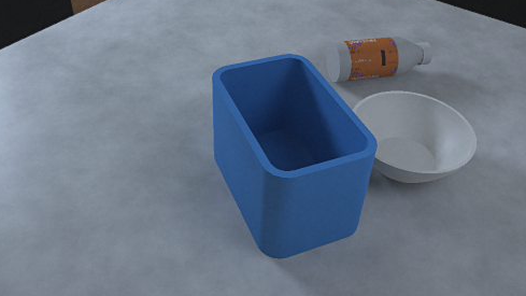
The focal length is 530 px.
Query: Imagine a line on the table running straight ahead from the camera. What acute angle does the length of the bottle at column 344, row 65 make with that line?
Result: 75°
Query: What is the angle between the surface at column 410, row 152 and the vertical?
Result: 90°
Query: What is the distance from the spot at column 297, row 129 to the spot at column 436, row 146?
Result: 0.16 metres
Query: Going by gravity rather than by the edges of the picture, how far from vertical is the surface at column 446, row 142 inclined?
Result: 37°
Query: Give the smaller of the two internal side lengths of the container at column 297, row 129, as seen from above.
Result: 0.09 metres
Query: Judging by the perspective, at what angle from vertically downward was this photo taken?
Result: 47°
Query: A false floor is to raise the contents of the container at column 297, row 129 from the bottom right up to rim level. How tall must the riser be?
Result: 0.10 metres
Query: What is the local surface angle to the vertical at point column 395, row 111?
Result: 33°
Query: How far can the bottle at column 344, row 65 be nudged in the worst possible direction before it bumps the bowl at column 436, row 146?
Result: 0.07 metres
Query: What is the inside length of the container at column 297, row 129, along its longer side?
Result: 0.15 metres
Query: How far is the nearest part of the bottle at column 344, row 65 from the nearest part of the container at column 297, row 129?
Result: 0.11 metres
